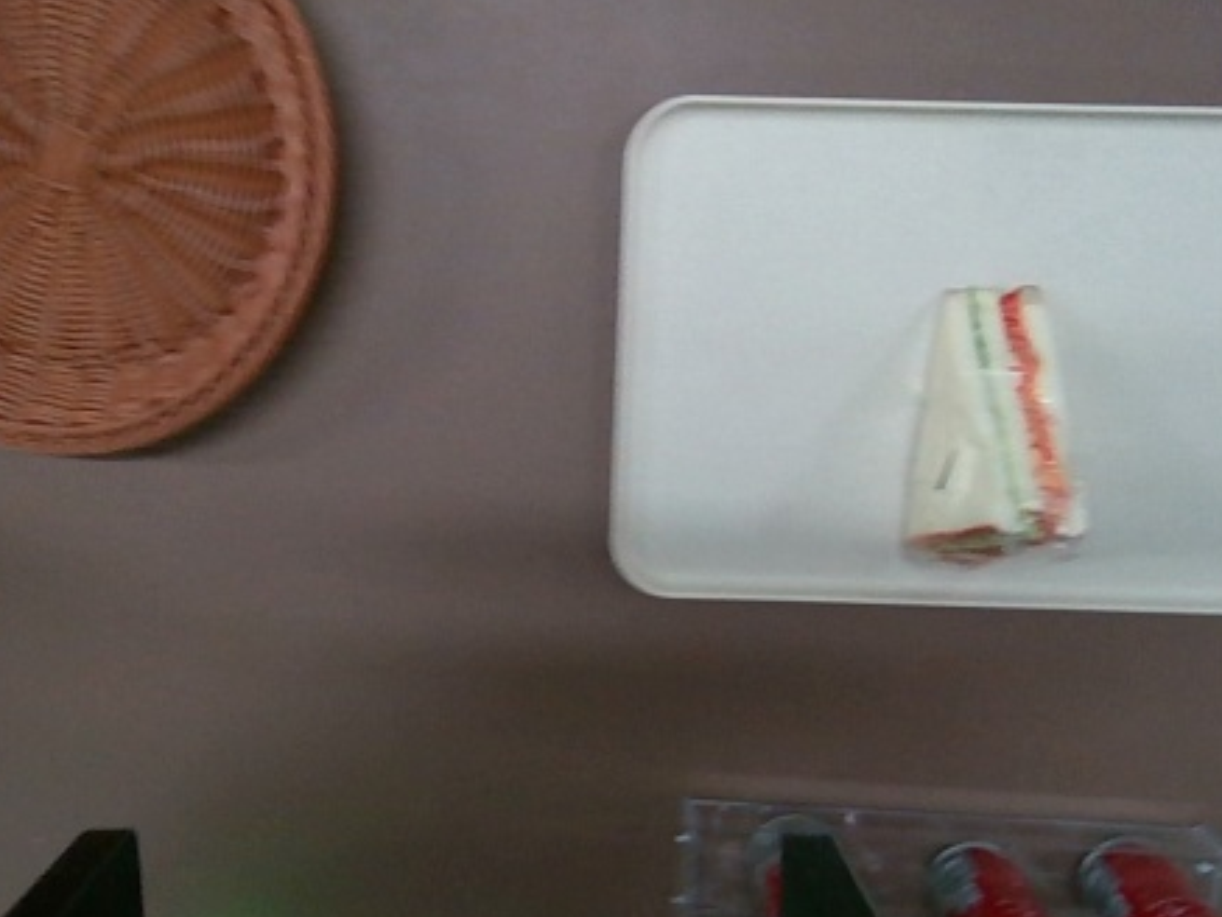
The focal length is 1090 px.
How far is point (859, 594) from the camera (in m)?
0.61
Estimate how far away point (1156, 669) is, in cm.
61.3
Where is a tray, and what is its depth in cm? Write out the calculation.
Position in the image: (767, 317)
Edges: (989, 606), (1002, 105)
Apparent size = √((1002 − 989)² + (606 − 105)²) = 501 px
Actual size ≈ 26.6 cm
Depth = focal length × actual size ÷ apparent size = 1090 × 26.6 ÷ 501 = 57.9 cm
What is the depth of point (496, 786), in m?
0.65
